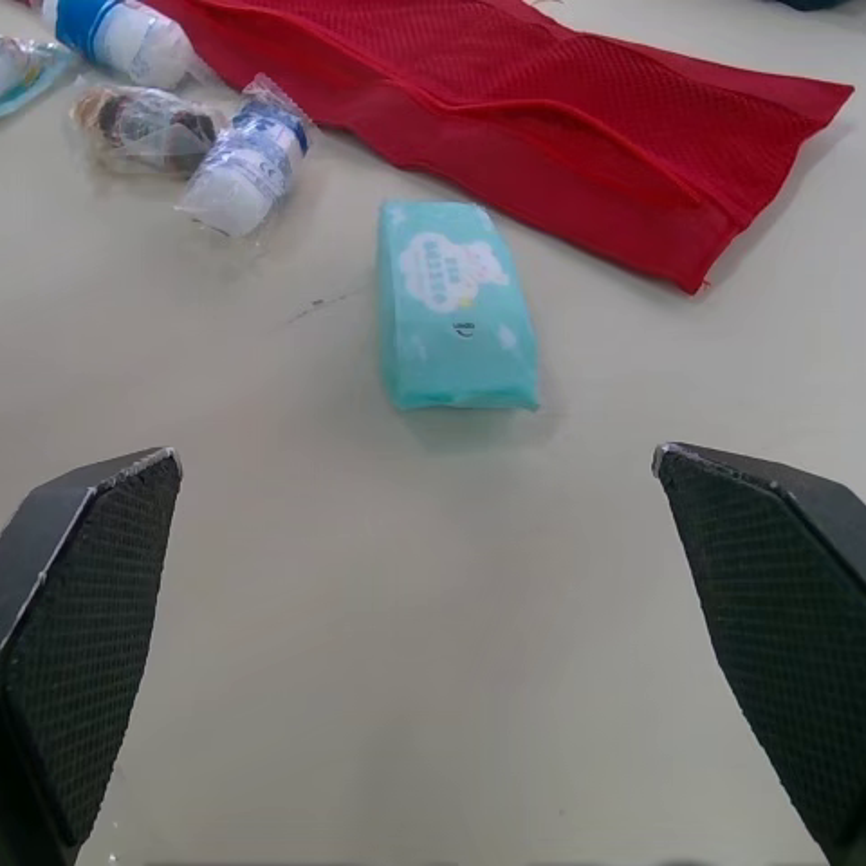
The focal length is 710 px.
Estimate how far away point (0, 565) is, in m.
0.065
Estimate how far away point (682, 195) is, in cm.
27.3
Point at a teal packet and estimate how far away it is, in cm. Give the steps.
Position in the image: (457, 334)
Opposite edges: (381, 305), (525, 305)
Span in the image = 525 − 381 = 144 px
Actual span ≈ 4.4 cm
Depth = focal length × actual span ÷ span in the image = 710 × 4.4 ÷ 144 = 21.7 cm
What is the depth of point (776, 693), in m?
0.074
